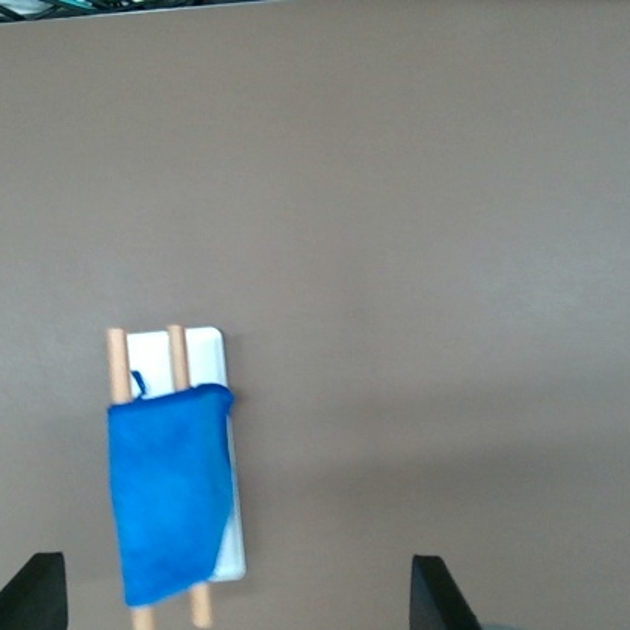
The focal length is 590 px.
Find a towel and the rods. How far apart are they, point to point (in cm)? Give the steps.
Towel: at (172, 490), depth ≈ 44.5 cm
Rods: at (115, 364), depth ≈ 43.0 cm
Gap in the image plane ≈ 10.3 cm
Depth gap = 44.5 - 43.0 = 1.5 cm
Distance = √(gap in the image plane² + depth gap²) = √(10.3² + 1.5²) = 10.4 cm
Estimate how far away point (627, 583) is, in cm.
57.9
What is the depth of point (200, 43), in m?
0.566
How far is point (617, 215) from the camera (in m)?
0.580
